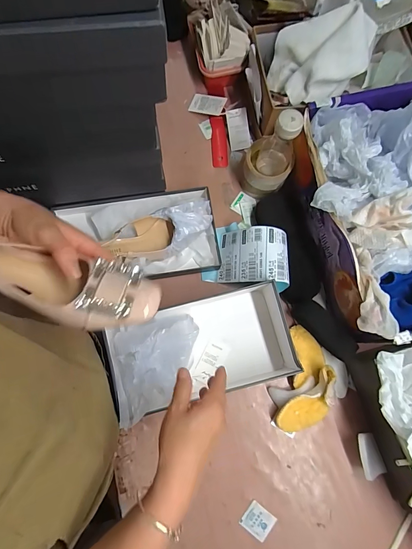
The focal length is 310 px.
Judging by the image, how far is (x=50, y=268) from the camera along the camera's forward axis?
339mm

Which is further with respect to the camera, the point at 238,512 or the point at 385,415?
the point at 238,512

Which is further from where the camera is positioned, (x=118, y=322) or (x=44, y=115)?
(x=44, y=115)

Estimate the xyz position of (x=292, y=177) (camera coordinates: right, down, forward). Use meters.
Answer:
(0.160, -0.182, 0.592)

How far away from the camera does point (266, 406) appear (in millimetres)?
564

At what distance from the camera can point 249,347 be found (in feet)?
1.913

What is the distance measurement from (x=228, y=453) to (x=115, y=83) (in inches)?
22.64

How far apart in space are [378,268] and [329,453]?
333 millimetres

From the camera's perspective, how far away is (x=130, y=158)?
459mm

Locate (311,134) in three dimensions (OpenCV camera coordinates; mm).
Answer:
(173, -232, 528)

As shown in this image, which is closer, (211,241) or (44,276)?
(44,276)

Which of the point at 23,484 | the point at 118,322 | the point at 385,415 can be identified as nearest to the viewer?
the point at 23,484

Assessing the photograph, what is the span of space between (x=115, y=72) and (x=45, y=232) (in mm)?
172

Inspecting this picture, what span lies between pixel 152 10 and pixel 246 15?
1.522 feet

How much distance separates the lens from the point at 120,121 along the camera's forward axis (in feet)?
1.242

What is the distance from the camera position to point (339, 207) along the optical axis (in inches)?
19.05

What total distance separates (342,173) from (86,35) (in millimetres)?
425

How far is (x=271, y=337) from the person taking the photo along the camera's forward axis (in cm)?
59.5

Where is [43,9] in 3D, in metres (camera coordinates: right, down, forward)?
(-0.134, -0.218, 0.255)

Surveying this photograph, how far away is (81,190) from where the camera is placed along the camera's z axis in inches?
20.87

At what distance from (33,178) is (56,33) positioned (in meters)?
0.254

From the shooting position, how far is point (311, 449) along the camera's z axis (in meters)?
0.552

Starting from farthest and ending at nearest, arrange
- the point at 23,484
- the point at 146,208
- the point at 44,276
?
the point at 146,208 > the point at 44,276 > the point at 23,484
